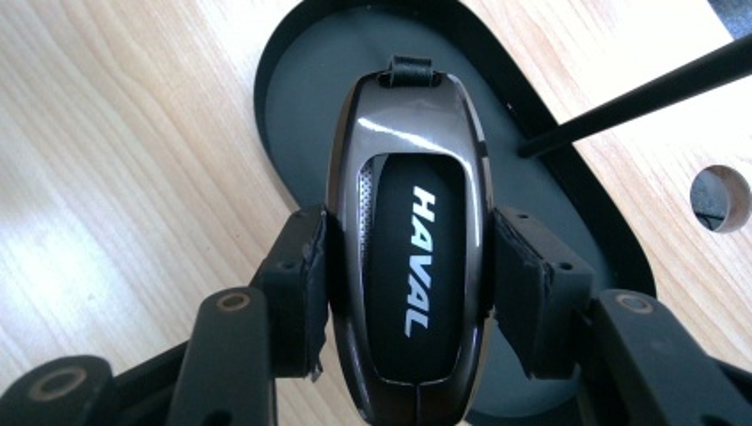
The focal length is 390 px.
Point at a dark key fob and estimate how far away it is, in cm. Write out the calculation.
Pixel: (408, 197)
Edge pixels: (332, 241), (485, 241)
Size in the image = 485 - 332 = 153 px
True size ≈ 3.4 cm
Distance from the camera = focal length · true size / size in the image = 390 · 3.4 / 153 = 8.7 cm
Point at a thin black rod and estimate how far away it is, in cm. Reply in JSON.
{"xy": [722, 66], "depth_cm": 12.0}
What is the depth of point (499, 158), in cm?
25.4
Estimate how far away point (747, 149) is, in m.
0.27
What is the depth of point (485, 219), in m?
0.09
